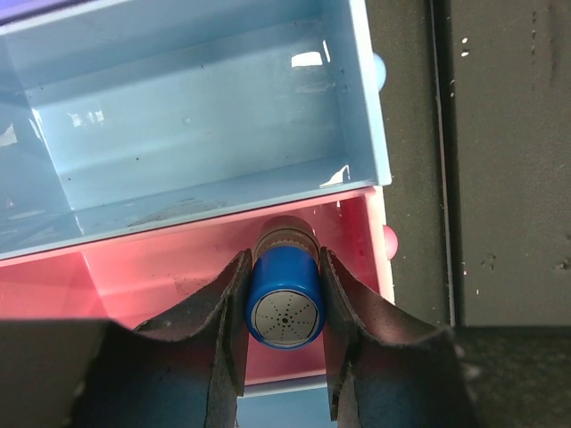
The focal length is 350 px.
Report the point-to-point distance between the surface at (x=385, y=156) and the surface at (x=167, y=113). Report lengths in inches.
4.8 in
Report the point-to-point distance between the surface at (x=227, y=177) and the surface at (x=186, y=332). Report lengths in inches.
4.9 in
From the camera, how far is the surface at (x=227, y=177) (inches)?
7.4 in
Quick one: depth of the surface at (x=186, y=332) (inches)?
2.8 in
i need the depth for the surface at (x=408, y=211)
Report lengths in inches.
7.6 in
